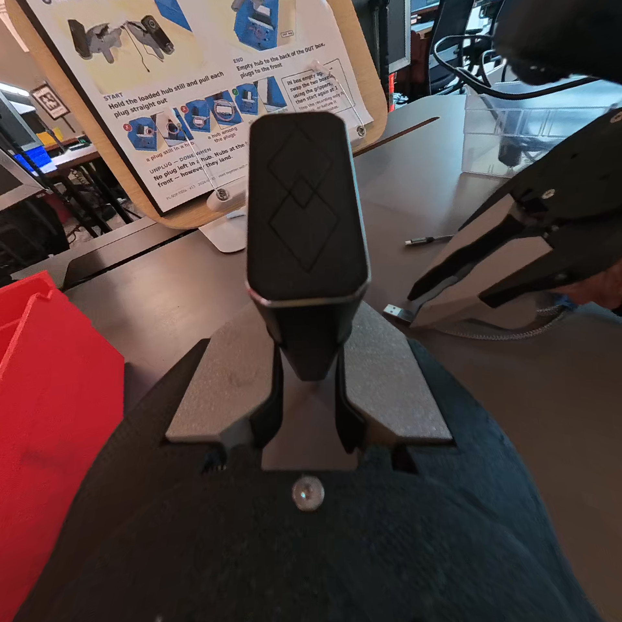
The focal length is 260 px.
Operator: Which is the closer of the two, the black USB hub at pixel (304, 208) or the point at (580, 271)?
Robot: the black USB hub at pixel (304, 208)
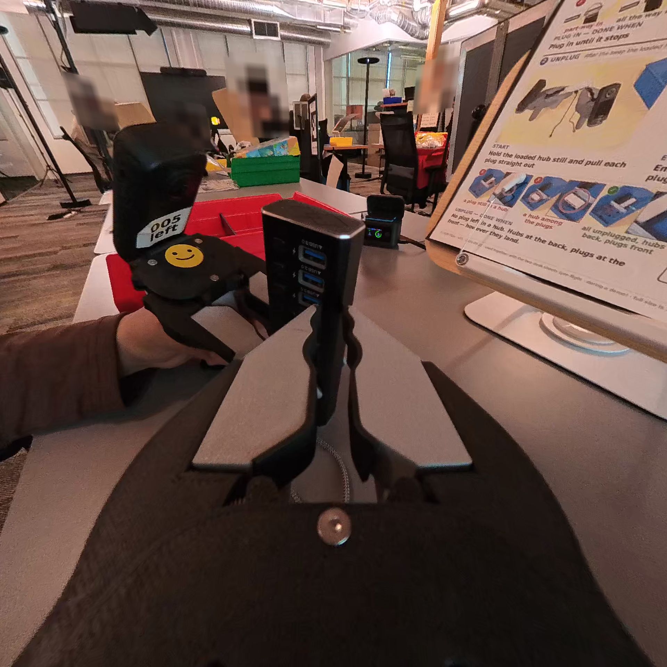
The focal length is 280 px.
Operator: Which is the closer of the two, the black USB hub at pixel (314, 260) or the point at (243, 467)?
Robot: the point at (243, 467)
